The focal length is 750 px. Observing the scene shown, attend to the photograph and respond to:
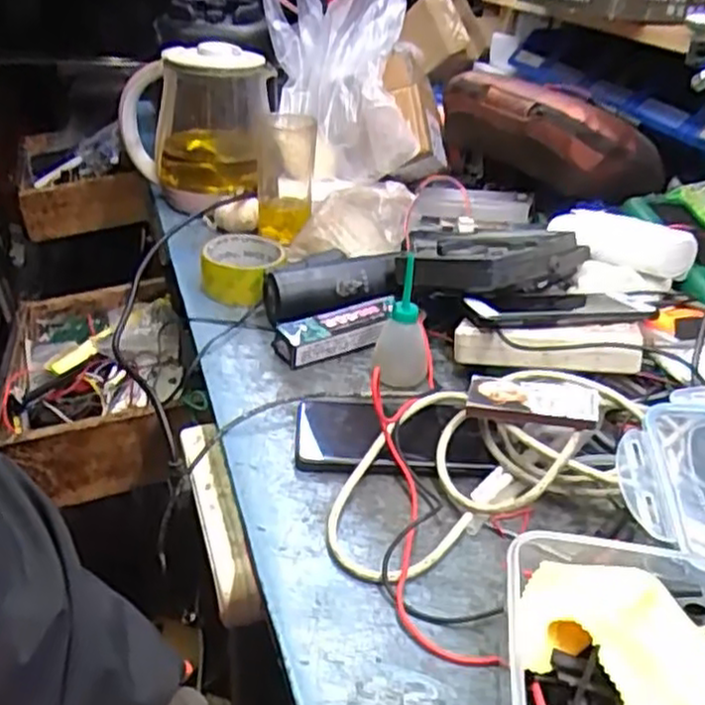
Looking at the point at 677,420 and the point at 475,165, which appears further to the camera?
the point at 475,165

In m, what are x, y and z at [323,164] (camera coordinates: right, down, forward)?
(-0.036, -0.236, 0.933)

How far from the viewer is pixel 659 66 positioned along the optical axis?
858 millimetres

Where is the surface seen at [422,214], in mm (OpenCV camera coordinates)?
(94, -184, 1000)

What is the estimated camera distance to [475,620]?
1.465 ft

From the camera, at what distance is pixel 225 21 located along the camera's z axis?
996 mm

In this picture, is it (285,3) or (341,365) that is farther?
(285,3)

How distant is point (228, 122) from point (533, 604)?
742mm

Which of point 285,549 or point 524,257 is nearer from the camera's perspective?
point 285,549

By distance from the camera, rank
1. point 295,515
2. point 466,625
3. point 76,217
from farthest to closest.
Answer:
point 76,217 > point 295,515 > point 466,625

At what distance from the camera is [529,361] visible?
0.630m

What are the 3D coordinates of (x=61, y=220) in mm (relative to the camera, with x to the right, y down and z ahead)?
(-543, -247, 1385)

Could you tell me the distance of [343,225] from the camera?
0.821m

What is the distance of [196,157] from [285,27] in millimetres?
203

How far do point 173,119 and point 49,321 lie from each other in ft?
1.035

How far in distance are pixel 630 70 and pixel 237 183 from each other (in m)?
0.509

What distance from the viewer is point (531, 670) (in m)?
0.369

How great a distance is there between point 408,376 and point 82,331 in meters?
0.503

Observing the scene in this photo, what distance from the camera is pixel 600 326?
24.83 inches

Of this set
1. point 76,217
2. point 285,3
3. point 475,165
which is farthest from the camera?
point 76,217

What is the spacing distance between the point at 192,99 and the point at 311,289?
1.265 feet

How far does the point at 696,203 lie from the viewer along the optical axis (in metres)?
0.888

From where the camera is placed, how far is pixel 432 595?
464mm
